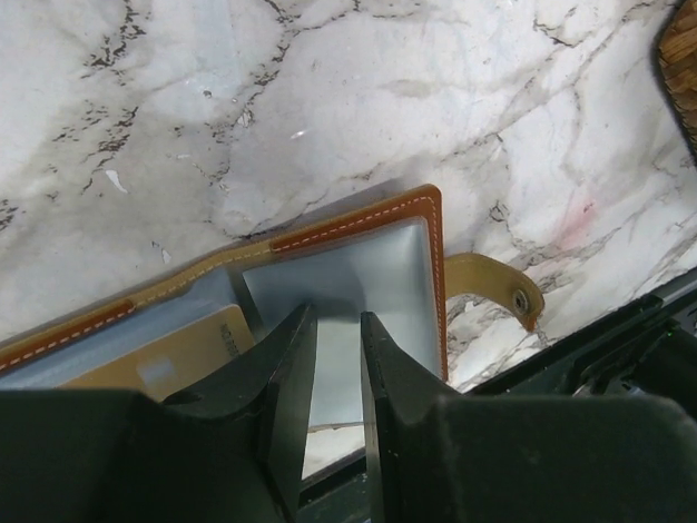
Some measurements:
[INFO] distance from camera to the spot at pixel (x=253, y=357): 97 mm
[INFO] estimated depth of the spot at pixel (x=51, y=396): 33 mm
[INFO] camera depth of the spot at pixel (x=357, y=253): 137 mm
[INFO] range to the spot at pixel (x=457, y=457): 30 mm
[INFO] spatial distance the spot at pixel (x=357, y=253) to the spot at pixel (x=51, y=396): 108 mm
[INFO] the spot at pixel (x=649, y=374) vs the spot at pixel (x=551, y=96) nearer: The spot at pixel (x=551, y=96)
